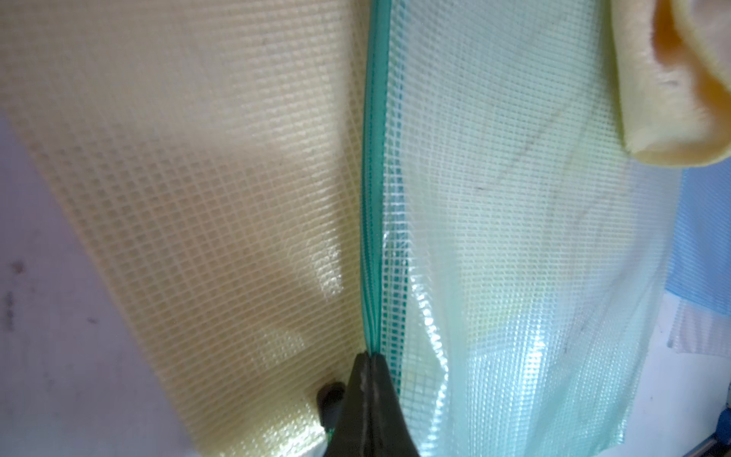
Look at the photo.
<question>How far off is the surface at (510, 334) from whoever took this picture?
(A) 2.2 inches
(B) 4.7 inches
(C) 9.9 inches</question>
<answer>B</answer>
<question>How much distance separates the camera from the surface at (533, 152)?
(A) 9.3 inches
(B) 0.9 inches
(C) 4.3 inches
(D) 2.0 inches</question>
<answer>C</answer>
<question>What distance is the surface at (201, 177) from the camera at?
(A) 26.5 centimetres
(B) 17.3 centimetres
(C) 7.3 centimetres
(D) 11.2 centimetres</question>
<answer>C</answer>
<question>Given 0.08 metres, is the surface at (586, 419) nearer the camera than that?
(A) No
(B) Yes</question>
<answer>A</answer>
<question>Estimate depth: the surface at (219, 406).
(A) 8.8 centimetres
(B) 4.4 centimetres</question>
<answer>A</answer>
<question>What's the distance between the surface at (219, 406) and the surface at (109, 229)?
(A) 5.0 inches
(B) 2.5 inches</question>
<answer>B</answer>
